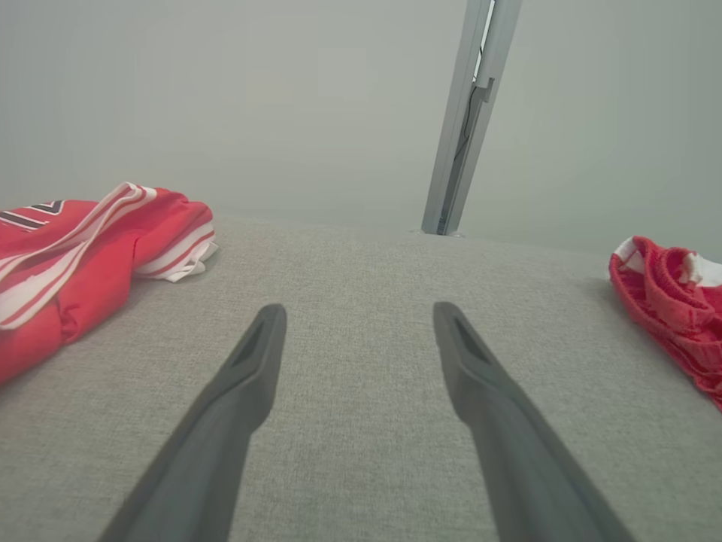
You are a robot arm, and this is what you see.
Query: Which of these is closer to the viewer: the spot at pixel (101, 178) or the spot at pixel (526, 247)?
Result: The spot at pixel (526, 247).
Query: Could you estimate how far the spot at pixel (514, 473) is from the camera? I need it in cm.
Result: 6.1 centimeters.
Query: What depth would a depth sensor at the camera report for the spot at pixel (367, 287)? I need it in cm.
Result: 27.8 centimeters.
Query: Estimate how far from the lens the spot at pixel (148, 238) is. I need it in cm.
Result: 25.6 centimeters.
